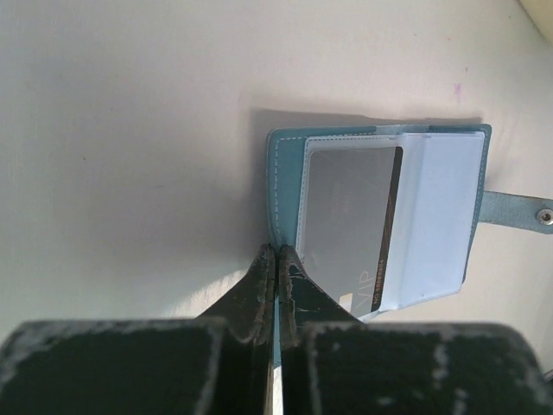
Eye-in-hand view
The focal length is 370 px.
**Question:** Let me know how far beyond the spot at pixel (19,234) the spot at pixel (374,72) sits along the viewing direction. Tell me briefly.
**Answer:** Around 58 millimeters, I think.

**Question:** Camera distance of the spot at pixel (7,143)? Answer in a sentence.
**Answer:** It's about 97 millimeters away.

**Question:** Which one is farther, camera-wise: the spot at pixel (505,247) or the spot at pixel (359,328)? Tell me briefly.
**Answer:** Farther: the spot at pixel (505,247)

